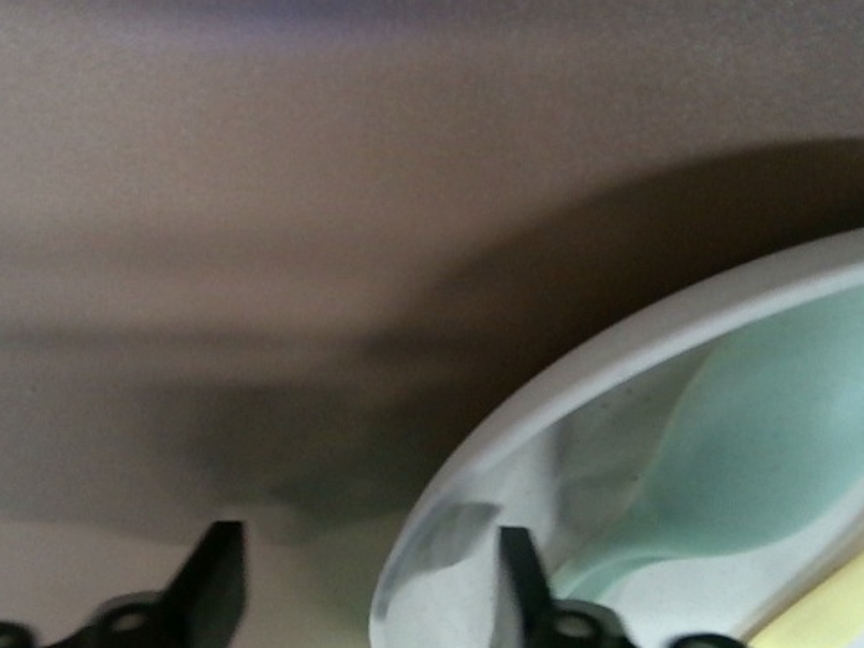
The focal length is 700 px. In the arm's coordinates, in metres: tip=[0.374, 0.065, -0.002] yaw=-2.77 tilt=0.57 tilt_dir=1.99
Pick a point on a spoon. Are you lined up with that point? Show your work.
Spoon: at (785, 420)
Where the gripper would land: (369, 584)
Offset right in the picture ≈ 0.071 m
Offset up in the picture ≈ 0.068 m
Picture right, in the arm's axes = (cos(yaw), sin(yaw)) = (cos(-2.77), sin(-2.77)) = (-0.932, -0.363)
Picture up, in the arm's axes = (-sin(yaw), cos(yaw)) = (0.363, -0.932)
Move = offset right · picture right + offset up · picture up = 0.071 · (-0.932, -0.363) + 0.068 · (0.363, -0.932) = (-0.041, -0.089) m
Goal = tip + move = (0.374, 0.065) + (-0.041, -0.089) = (0.333, -0.024) m
Length of the move = √((-0.041)² + (-0.089)²) = 0.098 m
Lined up (within 0.02 m)? 0.098 ≥ 0.02, so no
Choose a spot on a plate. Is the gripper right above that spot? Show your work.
Plate: at (453, 620)
Where the gripper would land: (369, 584)
Offset right in the picture ≈ 0.020 m
Offset up in the picture ≈ -0.013 m
Picture right, in the arm's axes = (cos(yaw), sin(yaw)) = (cos(-2.77), sin(-2.77)) = (-0.932, -0.363)
Picture up, in the arm's axes = (-sin(yaw), cos(yaw)) = (0.363, -0.932)
Move = offset right · picture right + offset up · picture up = 0.020 · (-0.932, -0.363) + (-0.013) · (0.363, -0.932) = (-0.023, 0.005) m
Goal = tip + move = (0.374, 0.065) + (-0.023, 0.005) = (0.351, 0.070) m
Length of the move = √((-0.023)² + 0.005²) = 0.024 m
Lined up (within 0.02 m)? 0.024 ≥ 0.02, so no
